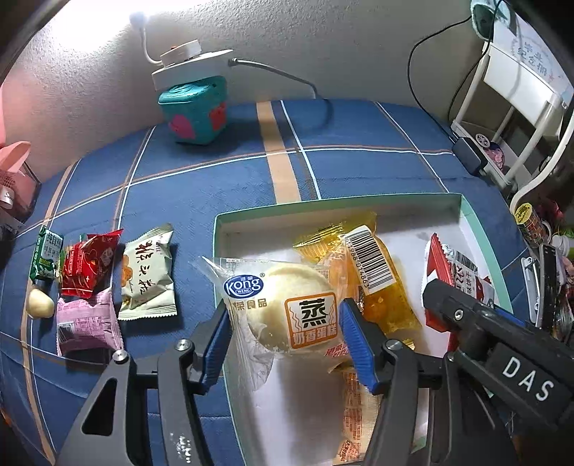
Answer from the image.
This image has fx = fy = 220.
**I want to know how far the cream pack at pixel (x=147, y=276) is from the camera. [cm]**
16.8

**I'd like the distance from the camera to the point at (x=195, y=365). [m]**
0.067

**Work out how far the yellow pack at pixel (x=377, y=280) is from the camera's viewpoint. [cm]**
14.0

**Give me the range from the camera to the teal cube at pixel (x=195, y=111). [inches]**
8.7

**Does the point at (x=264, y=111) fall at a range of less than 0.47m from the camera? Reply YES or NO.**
YES

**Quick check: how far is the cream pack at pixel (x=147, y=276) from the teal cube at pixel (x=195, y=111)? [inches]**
8.0

